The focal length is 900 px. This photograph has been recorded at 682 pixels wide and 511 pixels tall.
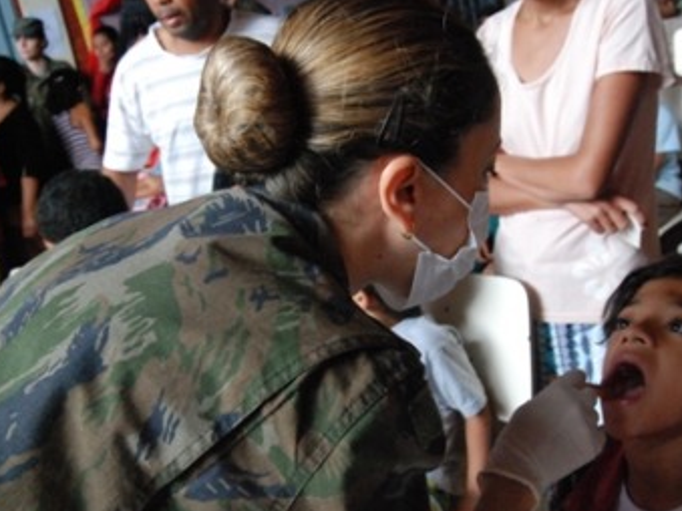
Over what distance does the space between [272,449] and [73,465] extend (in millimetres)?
171

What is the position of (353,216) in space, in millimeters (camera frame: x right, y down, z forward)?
(13, -41, 954)

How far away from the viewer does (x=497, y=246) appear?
1.96 m

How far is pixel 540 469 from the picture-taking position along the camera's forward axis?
1.12 meters

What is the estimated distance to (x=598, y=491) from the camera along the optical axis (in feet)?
5.12

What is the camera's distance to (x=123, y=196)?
8.71 feet

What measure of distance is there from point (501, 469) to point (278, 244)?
45 centimetres

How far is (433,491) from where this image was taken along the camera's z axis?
222cm

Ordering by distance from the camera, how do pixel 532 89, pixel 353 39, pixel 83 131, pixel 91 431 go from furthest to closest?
pixel 83 131 > pixel 532 89 > pixel 353 39 > pixel 91 431

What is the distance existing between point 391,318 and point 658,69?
913 millimetres

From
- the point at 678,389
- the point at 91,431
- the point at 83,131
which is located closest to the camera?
the point at 91,431

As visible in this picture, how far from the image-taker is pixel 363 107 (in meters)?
0.90

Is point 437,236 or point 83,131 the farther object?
point 83,131

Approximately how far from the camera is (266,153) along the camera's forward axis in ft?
2.99

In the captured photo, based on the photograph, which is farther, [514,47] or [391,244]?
[514,47]

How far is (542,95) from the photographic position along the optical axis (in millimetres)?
1760

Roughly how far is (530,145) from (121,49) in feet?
13.9

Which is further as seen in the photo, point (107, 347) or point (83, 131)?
point (83, 131)

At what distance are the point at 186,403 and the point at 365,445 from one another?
16 cm

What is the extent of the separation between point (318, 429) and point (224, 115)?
0.36 m

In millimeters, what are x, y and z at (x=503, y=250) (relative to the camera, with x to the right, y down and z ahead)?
(351, -10, 1935)

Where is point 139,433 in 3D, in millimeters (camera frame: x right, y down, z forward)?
(-170, 151, 758)

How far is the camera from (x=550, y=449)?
1170 millimetres
